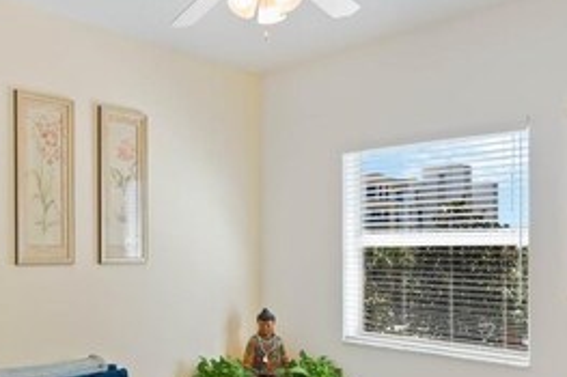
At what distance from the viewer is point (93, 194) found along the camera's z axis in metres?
3.79

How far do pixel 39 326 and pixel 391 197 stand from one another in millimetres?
2548

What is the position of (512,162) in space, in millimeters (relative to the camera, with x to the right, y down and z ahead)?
(1307, -130, 3867)

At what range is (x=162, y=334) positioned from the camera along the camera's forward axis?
411 centimetres

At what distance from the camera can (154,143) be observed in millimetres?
4233

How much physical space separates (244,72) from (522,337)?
9.28 feet

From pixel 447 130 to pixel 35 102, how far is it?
2598 mm

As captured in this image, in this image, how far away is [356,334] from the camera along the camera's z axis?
4.46 m

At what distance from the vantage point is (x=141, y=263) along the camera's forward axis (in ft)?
13.2

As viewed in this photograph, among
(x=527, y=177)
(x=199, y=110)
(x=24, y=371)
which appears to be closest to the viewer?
(x=24, y=371)

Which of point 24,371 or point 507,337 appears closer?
point 24,371

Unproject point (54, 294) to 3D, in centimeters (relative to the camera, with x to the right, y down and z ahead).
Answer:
(-144, 66, 348)

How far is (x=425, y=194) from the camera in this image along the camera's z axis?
4226mm

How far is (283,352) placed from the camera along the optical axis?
178 inches

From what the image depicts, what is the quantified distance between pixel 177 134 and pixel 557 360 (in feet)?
9.22

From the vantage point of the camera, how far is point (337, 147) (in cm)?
461

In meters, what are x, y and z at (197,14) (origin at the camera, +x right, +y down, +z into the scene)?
(-0.41, -0.79, 2.77)

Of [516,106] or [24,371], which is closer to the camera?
[24,371]

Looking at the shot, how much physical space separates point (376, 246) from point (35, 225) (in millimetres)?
2403

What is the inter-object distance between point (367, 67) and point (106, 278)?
7.79ft

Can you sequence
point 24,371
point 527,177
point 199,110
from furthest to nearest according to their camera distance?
point 199,110 → point 527,177 → point 24,371

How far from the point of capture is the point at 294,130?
16.1 ft
